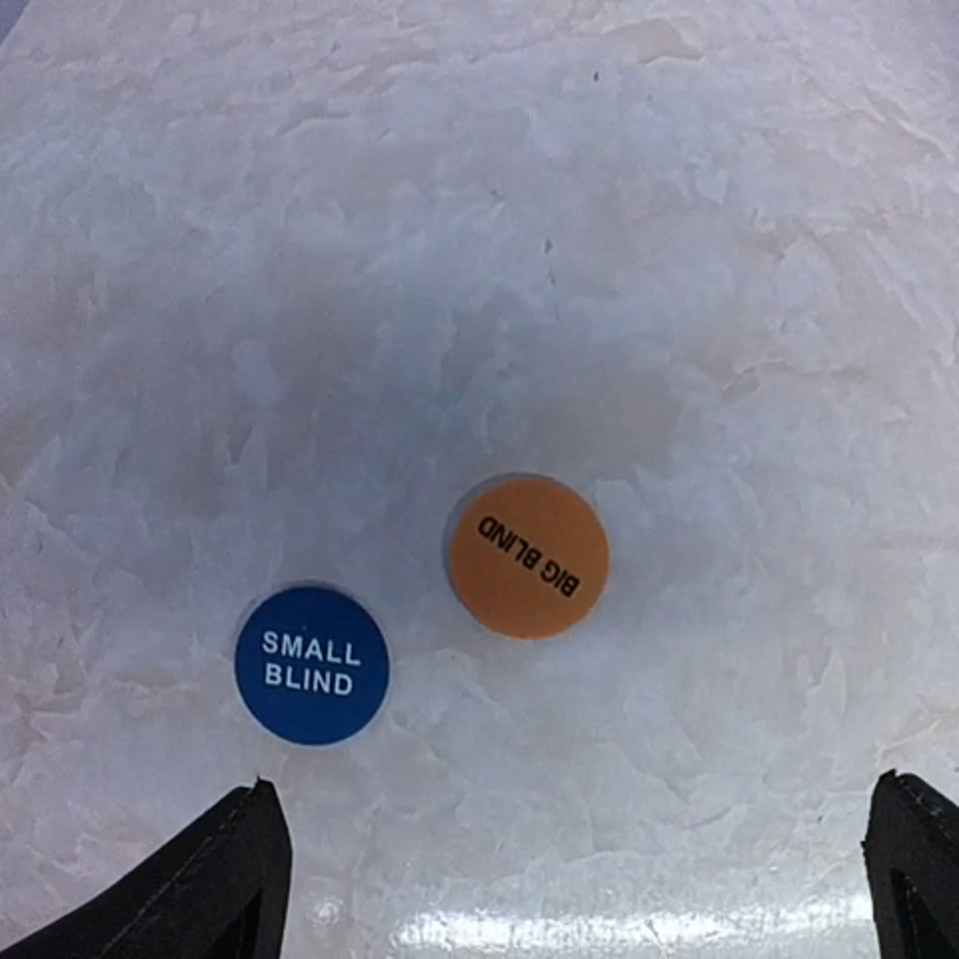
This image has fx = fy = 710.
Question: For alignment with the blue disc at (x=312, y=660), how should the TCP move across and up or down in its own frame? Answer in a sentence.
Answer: The alignment correction needed for the blue disc at (x=312, y=660) in the tool frame is 7.7 cm to the left and 4.9 cm down.

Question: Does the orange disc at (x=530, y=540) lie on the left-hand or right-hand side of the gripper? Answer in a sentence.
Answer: For the orange disc at (x=530, y=540), it's left.

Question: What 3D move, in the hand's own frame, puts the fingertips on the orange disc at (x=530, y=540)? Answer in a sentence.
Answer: Move the gripper 1.1 cm to the left, 2.4 cm down and 12.3 cm forward.

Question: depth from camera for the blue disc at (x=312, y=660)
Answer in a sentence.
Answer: I'd say 19.9 cm.

